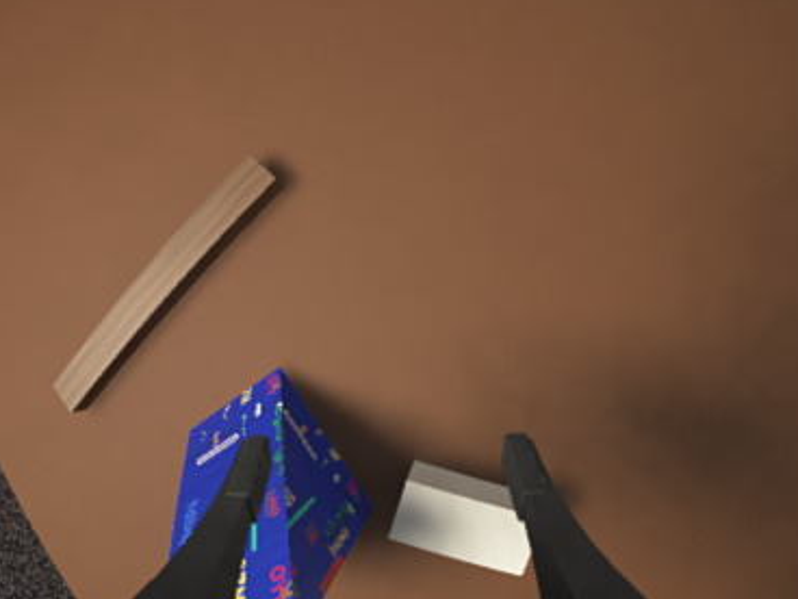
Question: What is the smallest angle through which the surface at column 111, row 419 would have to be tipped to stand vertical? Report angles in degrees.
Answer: 90°

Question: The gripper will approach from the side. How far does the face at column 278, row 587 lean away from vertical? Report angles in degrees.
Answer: 33°

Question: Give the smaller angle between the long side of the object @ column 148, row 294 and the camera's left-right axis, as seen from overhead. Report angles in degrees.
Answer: 44°

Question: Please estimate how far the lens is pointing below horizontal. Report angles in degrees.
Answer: 82°

